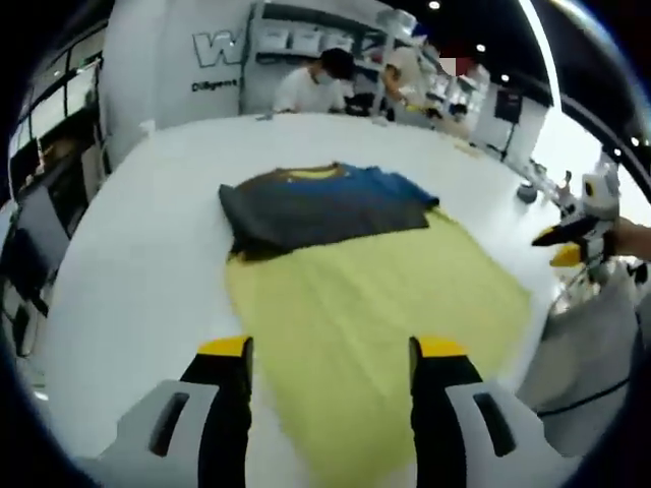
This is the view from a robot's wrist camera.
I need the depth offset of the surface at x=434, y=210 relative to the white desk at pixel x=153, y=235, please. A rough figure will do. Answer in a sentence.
Measured from the camera, the surface at x=434, y=210 sits behind the white desk at pixel x=153, y=235 by 14 centimetres.
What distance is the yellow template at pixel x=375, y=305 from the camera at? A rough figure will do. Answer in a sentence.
Along the camera's viewing axis, the yellow template at pixel x=375, y=305 is 20 centimetres out.
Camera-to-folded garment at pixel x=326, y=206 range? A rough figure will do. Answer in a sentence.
The camera is separated from the folded garment at pixel x=326, y=206 by 30 centimetres.
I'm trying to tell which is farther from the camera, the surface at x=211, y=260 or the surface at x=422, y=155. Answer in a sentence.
Of the surface at x=211, y=260 and the surface at x=422, y=155, the more distant from the viewpoint is the surface at x=422, y=155.
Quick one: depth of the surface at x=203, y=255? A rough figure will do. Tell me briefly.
The depth of the surface at x=203, y=255 is 22 centimetres.
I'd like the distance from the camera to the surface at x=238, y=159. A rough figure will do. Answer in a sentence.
From the viewpoint of this photo, the surface at x=238, y=159 is 42 centimetres away.
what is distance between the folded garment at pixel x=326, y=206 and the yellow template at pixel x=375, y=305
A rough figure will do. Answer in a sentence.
Going straight from the folded garment at pixel x=326, y=206 to the yellow template at pixel x=375, y=305 covers 16 centimetres.
